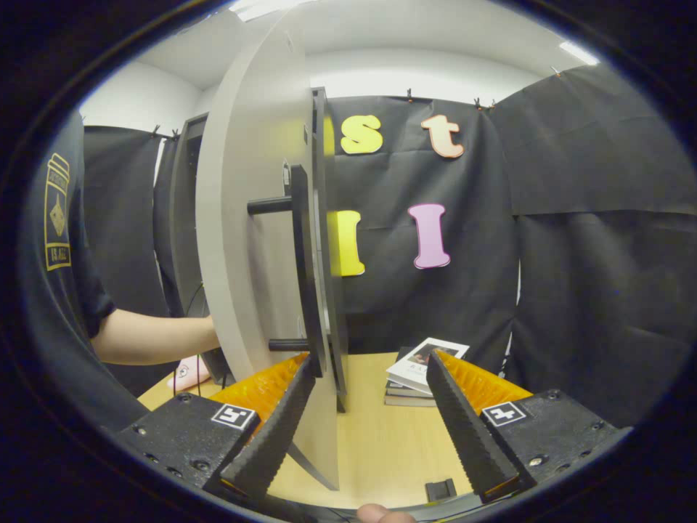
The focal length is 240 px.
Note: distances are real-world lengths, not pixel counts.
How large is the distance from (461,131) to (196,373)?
4.716 feet

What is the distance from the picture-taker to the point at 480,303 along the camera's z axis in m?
0.851

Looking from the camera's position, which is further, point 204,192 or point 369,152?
point 369,152

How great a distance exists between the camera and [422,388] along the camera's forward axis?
48.8 centimetres

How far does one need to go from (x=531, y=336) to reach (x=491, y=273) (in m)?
0.371

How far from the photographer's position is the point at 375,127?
83.9 centimetres

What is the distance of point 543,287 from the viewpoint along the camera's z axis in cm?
63.7

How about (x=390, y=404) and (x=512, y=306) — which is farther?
(x=512, y=306)

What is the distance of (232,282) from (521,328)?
110.2 centimetres

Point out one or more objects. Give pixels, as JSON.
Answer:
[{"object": "cabinet door", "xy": [247, 240]}, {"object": "wooden table", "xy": [385, 443]}]

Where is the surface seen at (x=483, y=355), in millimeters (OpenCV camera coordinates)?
(637, 508, 881)

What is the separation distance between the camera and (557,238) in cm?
54.1

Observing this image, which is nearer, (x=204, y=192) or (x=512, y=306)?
(x=204, y=192)

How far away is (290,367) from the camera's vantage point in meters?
0.123

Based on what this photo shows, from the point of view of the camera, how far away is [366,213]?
888 mm

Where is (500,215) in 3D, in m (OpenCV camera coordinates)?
(0.612, -0.218, 0.777)

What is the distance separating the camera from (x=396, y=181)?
860 mm

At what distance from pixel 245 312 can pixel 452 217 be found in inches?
34.30
